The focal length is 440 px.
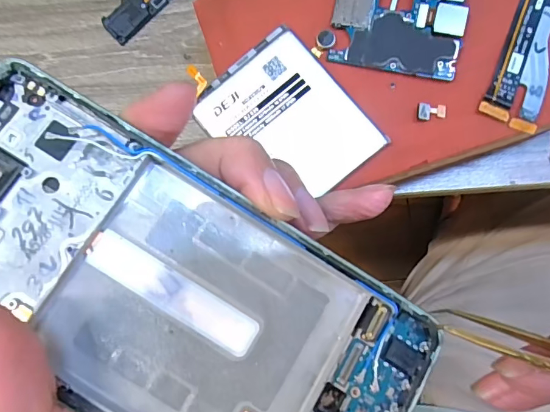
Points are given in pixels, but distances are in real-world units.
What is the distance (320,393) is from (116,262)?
0.231 feet

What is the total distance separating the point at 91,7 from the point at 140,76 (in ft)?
0.177

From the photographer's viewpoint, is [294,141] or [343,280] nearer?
[343,280]

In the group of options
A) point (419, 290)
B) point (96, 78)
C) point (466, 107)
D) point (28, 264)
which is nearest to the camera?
point (28, 264)

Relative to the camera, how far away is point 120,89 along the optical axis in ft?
0.850

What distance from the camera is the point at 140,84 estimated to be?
0.845ft

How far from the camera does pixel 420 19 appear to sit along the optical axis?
0.203 m

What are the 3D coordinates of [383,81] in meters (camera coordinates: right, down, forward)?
(0.050, -0.058, 0.205)

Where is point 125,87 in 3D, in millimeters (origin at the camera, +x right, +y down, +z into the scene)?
(-88, -69, 259)

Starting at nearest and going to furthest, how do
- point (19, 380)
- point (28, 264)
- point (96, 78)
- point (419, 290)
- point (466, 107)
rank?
point (19, 380)
point (28, 264)
point (466, 107)
point (96, 78)
point (419, 290)

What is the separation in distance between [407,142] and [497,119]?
41 mm

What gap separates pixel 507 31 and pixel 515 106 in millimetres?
36

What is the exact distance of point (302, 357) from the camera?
0.131m

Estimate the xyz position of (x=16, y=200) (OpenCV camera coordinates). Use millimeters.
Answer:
(-76, -2, 130)

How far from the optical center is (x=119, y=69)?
260 mm

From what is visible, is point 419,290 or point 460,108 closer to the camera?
point 460,108

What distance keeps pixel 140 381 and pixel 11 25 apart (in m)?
0.246

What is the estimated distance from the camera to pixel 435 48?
201 mm

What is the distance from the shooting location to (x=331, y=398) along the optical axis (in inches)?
5.01

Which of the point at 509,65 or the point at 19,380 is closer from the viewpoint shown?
the point at 19,380

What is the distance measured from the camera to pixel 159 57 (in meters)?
0.259

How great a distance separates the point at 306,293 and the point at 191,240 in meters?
0.038

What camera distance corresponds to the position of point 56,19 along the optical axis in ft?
0.874
